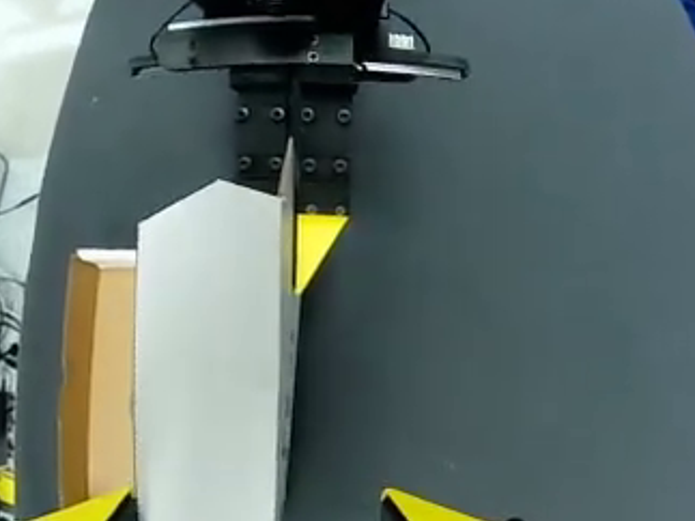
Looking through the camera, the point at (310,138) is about 170 mm away.
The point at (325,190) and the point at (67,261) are 220 mm apart.
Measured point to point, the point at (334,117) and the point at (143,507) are 149 mm apart.
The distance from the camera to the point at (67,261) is 280 mm.
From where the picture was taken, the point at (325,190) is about 171 mm away.
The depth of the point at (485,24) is 360 mm.
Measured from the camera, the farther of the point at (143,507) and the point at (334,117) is the point at (334,117).
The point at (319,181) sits 171 mm from the camera.
